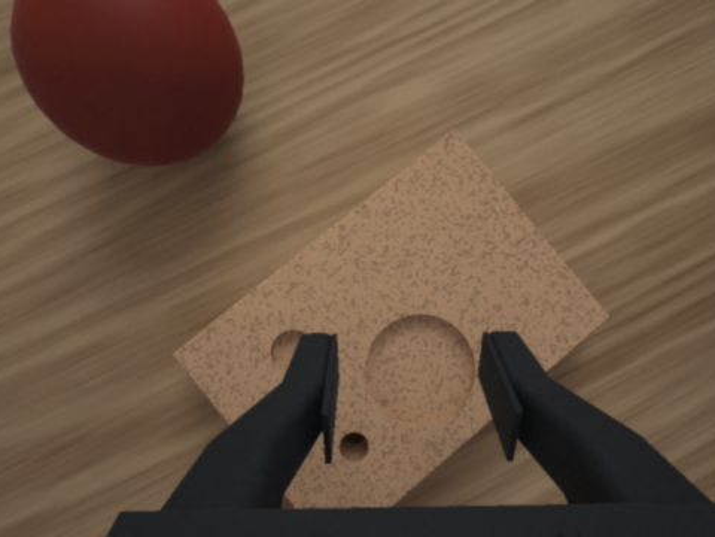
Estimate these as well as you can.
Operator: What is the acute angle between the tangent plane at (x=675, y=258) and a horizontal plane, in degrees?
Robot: 0°.
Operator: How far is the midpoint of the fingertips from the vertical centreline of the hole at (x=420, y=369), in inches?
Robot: 0.5 in.
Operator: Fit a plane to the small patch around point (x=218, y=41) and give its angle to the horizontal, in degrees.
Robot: 65°.
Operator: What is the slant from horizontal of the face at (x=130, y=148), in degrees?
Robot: 75°.
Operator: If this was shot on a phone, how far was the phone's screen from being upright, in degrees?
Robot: 87°.
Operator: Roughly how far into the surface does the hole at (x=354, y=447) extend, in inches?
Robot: 0.7 in.
